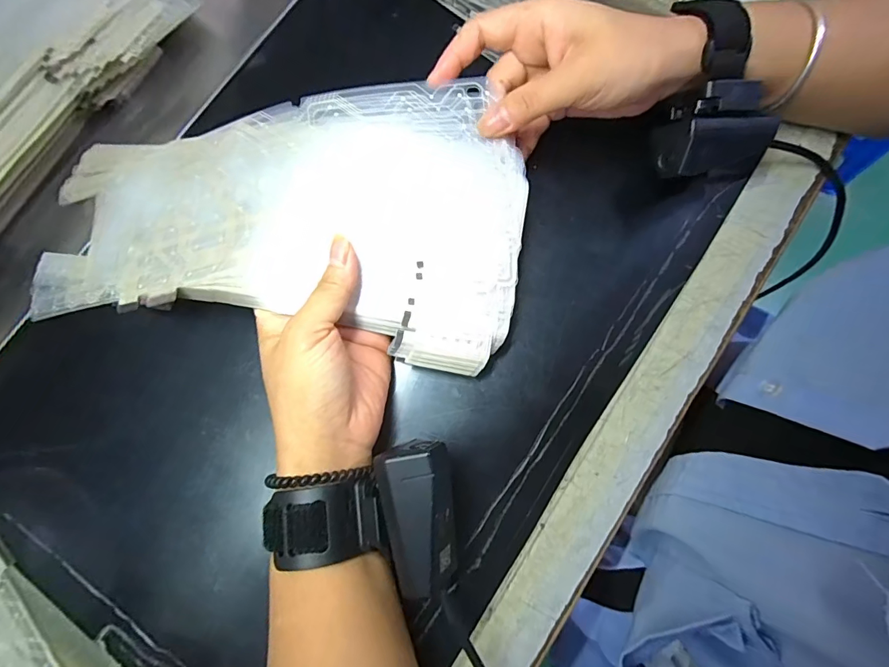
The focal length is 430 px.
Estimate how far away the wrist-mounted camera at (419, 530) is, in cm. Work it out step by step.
Edges: (406, 443), (436, 596)
Physical size ≈ 7.8 cm
Size in the image = √((436 - 406)² + (596 - 443)²) = 156 px
Distance = focal length · physical size / size in the image = 430 · 7.8 / 156 = 21.5 cm
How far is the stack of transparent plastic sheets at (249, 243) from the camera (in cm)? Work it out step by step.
Edges: (60, 188), (521, 249)
Physical size ≈ 27.9 cm
Size in the image = √((521 - 60)² + (249 - 188)²) = 465 px
Distance = focal length · physical size / size in the image = 430 · 27.9 / 465 = 25.8 cm
